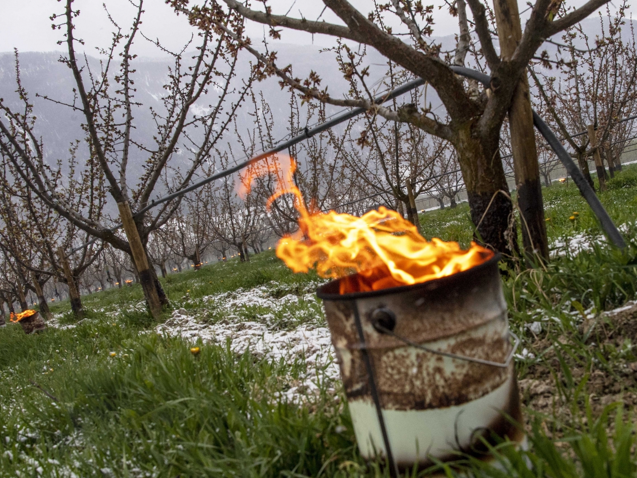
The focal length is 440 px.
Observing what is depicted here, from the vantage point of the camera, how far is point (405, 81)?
26.4ft

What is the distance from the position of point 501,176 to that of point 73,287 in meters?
9.49

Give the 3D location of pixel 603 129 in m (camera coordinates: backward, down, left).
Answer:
(-10.14, -2.50, -6.50)

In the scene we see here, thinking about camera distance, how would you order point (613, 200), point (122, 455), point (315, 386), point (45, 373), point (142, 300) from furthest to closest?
point (142, 300), point (613, 200), point (45, 373), point (315, 386), point (122, 455)

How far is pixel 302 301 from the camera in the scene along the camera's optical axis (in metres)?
4.58

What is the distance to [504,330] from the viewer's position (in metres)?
1.48

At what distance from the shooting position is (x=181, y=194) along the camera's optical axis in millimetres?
6181

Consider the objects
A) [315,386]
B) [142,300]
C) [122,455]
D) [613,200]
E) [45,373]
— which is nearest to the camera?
[122,455]

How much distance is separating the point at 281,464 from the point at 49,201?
5.83m

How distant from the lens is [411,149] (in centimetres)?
802

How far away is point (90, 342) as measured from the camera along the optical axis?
507cm

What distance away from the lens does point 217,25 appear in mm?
3631

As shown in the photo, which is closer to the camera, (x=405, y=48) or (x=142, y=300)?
(x=405, y=48)

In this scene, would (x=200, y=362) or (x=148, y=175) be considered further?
(x=148, y=175)

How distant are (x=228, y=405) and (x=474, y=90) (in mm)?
2828

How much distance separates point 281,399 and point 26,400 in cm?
183

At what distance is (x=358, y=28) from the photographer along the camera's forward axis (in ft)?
8.79

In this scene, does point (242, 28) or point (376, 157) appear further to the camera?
point (376, 157)

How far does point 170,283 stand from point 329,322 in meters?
13.6

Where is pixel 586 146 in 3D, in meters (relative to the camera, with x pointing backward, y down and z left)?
(-8.16, -1.70, -4.93)

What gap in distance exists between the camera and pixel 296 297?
17.8ft

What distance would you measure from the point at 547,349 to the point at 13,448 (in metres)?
2.83

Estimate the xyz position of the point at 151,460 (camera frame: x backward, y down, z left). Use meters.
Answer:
(-1.88, 0.97, 0.73)
